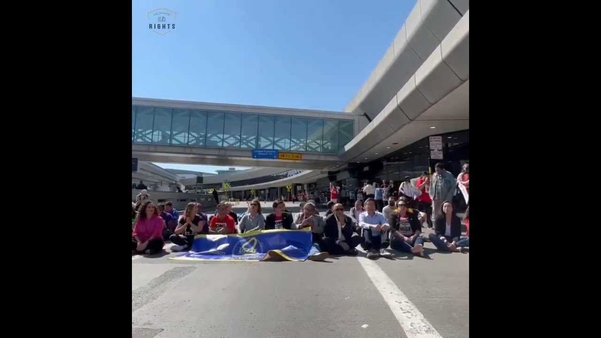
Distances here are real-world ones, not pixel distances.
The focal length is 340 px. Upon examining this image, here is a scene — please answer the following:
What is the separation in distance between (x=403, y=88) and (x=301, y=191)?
5521 cm

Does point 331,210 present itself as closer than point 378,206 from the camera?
Yes

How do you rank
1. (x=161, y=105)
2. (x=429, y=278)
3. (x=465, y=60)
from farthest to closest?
(x=161, y=105)
(x=465, y=60)
(x=429, y=278)

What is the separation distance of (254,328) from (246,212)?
5.55m

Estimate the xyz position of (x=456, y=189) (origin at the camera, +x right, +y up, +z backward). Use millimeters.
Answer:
(4282, -573, -9367)

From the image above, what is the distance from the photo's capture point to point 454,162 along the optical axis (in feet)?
50.0

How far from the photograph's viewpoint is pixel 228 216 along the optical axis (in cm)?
844

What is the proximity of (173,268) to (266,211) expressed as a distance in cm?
1727

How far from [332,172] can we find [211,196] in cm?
1808

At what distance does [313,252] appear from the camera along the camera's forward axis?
7055mm

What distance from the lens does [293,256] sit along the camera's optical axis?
7.00 metres

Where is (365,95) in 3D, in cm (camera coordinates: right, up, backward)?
(498, 566, -2614)

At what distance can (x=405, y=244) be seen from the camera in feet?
24.3

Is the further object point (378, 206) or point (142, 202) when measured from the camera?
point (378, 206)

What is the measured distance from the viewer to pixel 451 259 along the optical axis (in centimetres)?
669

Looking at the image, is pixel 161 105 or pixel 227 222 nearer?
pixel 227 222

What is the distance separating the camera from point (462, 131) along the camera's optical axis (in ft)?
49.4

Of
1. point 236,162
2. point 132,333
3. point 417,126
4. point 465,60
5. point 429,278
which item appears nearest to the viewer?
point 132,333

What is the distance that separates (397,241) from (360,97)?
21387 mm

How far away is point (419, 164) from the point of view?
773 inches

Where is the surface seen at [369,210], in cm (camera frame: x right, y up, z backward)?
(154, -92, -765)

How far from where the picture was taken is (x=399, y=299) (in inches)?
168

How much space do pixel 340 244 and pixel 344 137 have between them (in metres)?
21.5
